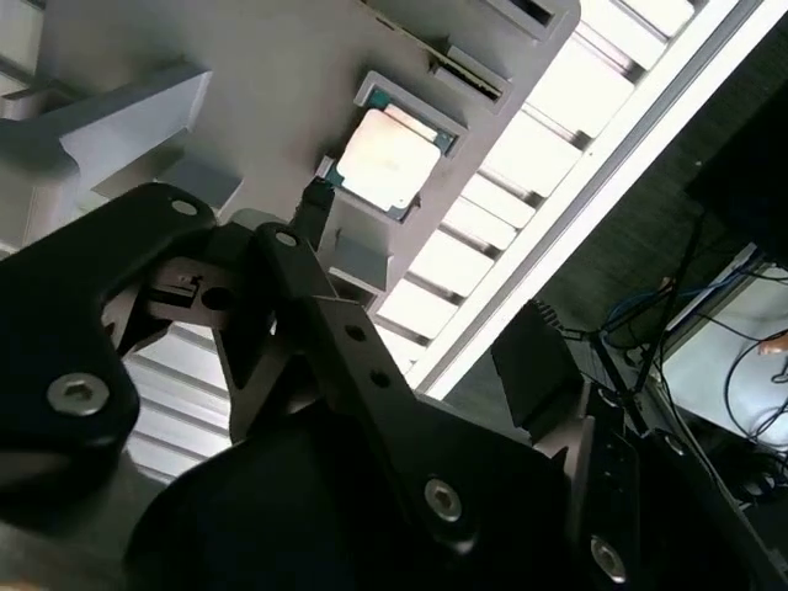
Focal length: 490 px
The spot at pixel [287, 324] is 18.8 centimetres above the work surface.
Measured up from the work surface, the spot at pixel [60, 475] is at 22.7 centimetres.
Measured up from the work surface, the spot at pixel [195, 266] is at 17.8 centimetres.
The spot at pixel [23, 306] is 20.8 centimetres above the work surface.
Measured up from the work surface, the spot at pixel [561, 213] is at 0.0 centimetres.
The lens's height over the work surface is 26.1 centimetres.
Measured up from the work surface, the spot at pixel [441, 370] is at 0.0 centimetres.
